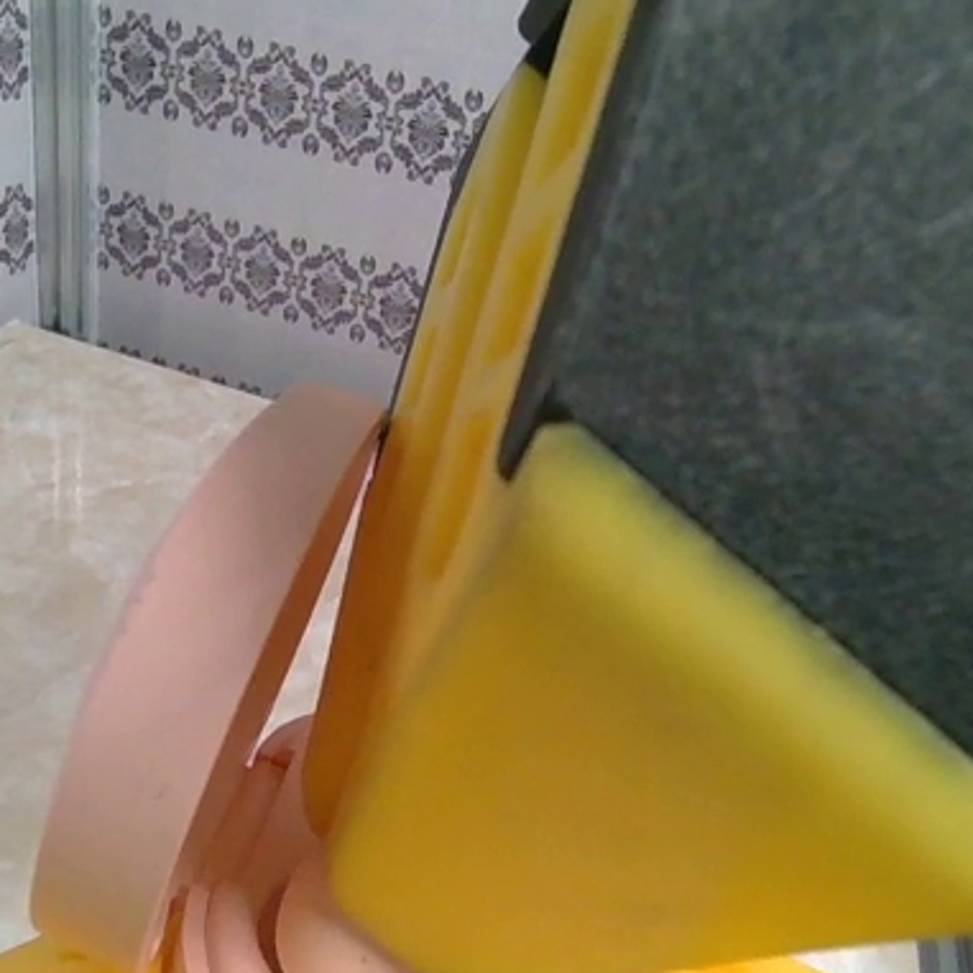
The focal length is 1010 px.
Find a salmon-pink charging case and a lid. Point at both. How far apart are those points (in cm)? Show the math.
Salmon-pink charging case: at (172, 815), depth ~ 6.3 cm
Lid: at (190, 675), depth ~ 6.1 cm
Offset across the image ~ 0.9 cm
Depth offset = 6.3 - 6.1 = 0.2 cm
Distance = sqrt(offset across the image**2 + depth offset**2) = sqrt(0.9**2 + 0.2**2) = 0.9 cm
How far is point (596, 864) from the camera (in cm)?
5.5
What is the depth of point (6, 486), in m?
0.62
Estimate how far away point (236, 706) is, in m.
0.06
